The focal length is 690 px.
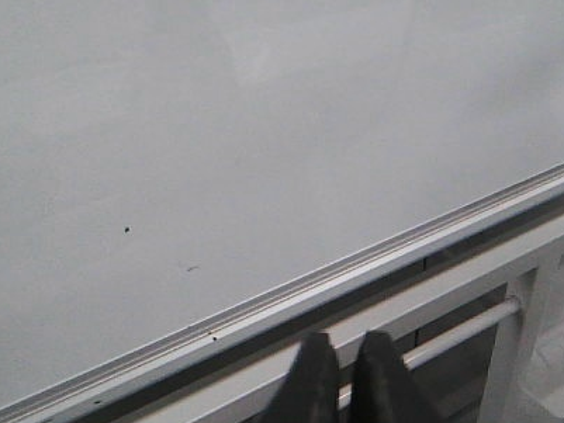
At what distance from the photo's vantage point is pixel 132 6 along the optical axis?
0.663 feet

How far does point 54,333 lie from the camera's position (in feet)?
0.85

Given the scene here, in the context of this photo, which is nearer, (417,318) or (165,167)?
(165,167)

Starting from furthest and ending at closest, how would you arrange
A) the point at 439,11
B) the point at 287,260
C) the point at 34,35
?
the point at 287,260
the point at 439,11
the point at 34,35

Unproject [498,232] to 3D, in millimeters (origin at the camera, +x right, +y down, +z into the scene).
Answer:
(125, 12, 392)

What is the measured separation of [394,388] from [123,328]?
0.648 ft

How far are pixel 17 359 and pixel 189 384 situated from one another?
3.57 inches

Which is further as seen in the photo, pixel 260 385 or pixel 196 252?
pixel 260 385

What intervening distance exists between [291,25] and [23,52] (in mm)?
83

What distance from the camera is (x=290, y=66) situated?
0.24 m

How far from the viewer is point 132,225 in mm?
247

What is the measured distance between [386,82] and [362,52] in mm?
20

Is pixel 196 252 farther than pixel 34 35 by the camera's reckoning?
Yes

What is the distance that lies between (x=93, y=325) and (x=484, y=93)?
7.39 inches

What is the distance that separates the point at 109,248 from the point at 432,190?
0.15m

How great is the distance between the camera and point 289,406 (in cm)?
8.8

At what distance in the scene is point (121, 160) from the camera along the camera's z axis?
23.0 centimetres

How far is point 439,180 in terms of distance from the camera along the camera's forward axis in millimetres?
319

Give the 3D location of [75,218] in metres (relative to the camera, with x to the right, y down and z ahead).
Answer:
(-0.067, 0.002, 0.234)

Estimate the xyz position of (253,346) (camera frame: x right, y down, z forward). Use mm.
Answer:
(-13, 62, 324)

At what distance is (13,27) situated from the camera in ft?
0.63

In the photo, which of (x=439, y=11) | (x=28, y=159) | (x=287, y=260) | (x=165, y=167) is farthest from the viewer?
(x=287, y=260)

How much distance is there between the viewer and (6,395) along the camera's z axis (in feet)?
0.87
